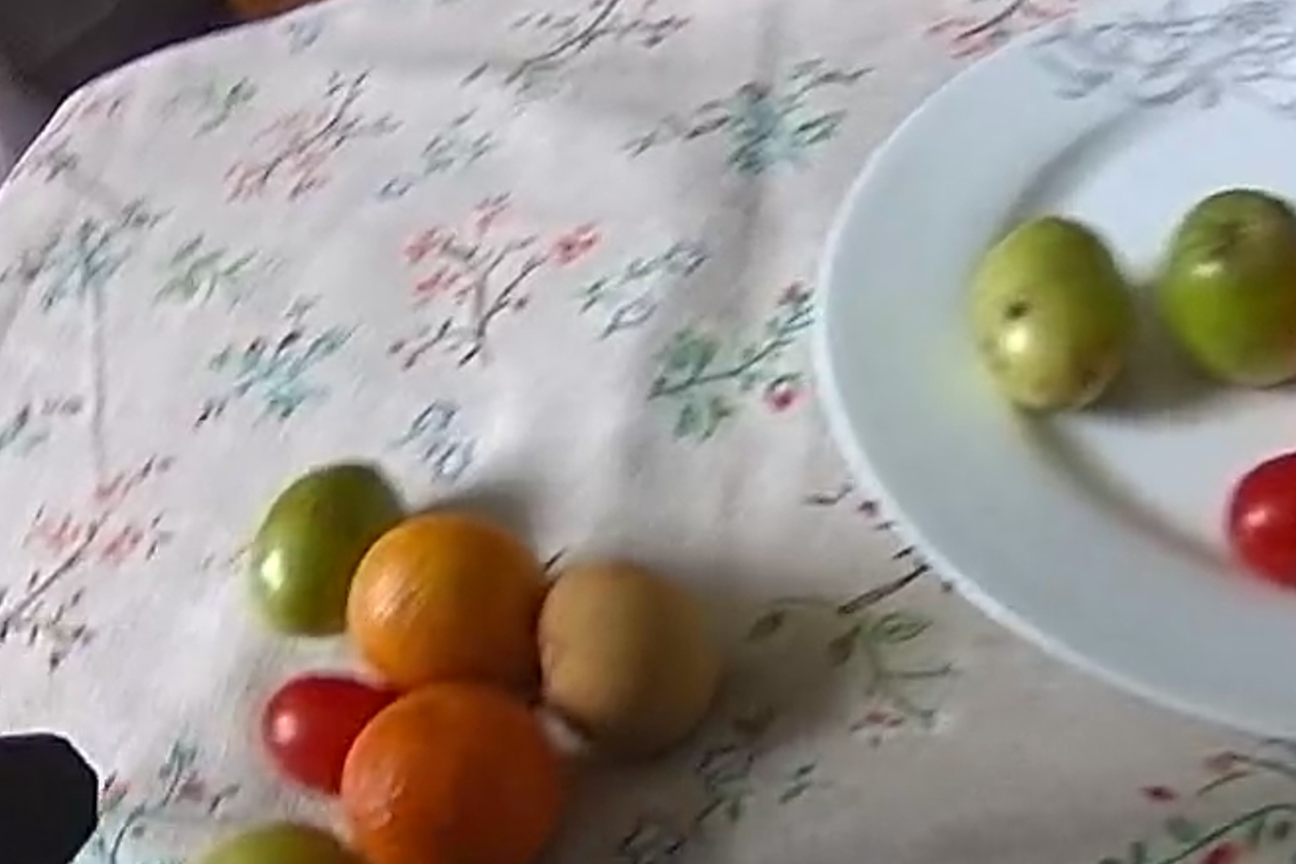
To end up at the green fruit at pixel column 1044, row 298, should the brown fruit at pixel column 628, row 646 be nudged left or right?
right
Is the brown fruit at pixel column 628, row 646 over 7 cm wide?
no
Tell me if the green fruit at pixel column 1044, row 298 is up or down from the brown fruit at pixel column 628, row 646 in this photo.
up
